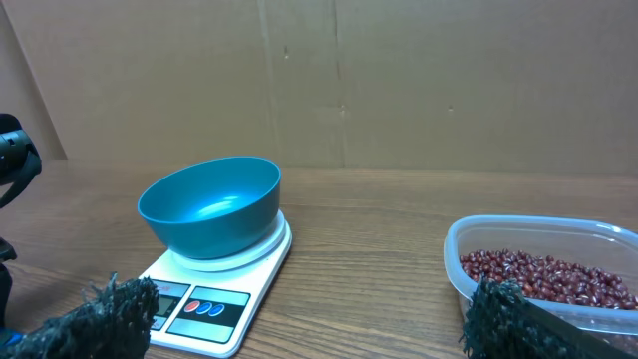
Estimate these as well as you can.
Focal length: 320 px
### Reading the photo left to right like a line of English text, do you come to the deep bright-blue round bowl seen at (x=209, y=207) before or after the photo's centre?
before

### Hit the deep bright-blue round bowl seen at (x=209, y=207) sideways toward the nearest side edge of the frame. Which way is that, left or right?
left

